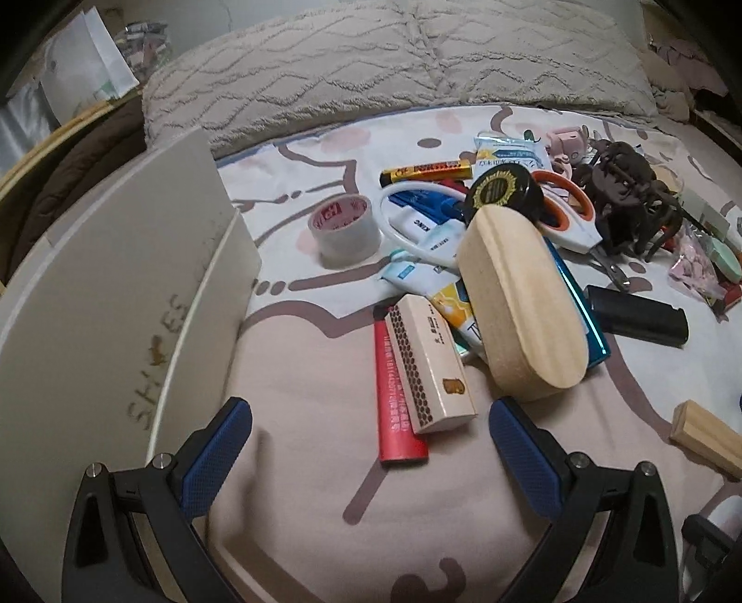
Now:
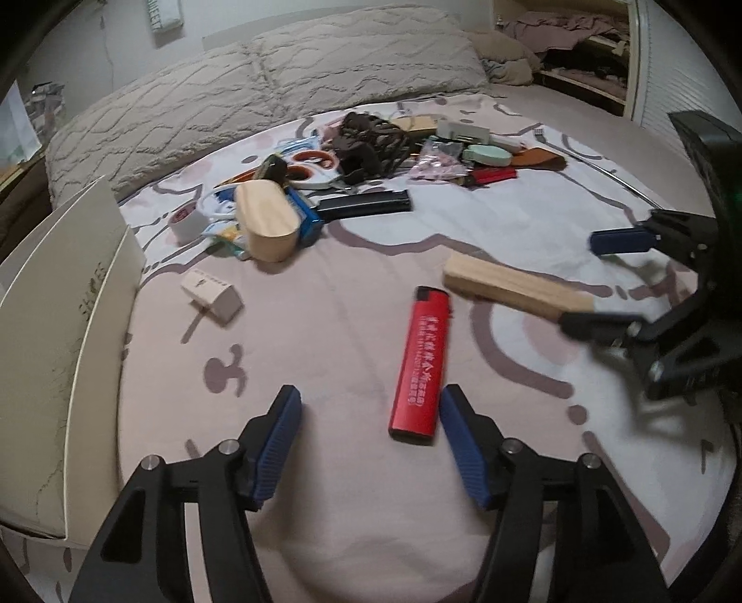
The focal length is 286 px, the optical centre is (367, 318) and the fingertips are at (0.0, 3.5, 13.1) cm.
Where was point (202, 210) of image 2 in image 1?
[379, 221]
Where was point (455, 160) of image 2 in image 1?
[711, 265]
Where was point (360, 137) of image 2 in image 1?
[637, 191]
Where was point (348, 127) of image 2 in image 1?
[617, 165]
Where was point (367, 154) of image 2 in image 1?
[640, 220]
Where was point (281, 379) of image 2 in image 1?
out of view
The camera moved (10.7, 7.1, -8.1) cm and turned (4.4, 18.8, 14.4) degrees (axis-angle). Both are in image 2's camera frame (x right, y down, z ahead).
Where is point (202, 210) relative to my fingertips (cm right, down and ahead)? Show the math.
In image 1: (379, 221)
Lens distortion: too large to triangulate
Depth ≈ 22.0 cm
Right of the camera ≈ -15.4 cm
Down from the camera ≈ -10.1 cm
From the fingertips = (right, down, depth) − fingertips = (-15.4, -10.1, 22.0) − (0.0, 3.5, 13.1) = (-15.4, -13.6, 8.9) cm
Between the fingers? no
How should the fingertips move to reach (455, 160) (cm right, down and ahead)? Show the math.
In image 1: (711, 265)
Lens distortion: too large to triangulate
Depth ≈ 24.4 cm
Right of the camera ≈ 8.8 cm
Down from the camera ≈ -15.8 cm
From the fingertips = (right, down, depth) − fingertips = (8.8, -15.8, 24.4) − (0.0, 3.5, 13.1) = (8.8, -19.3, 11.3) cm
Between the fingers? no
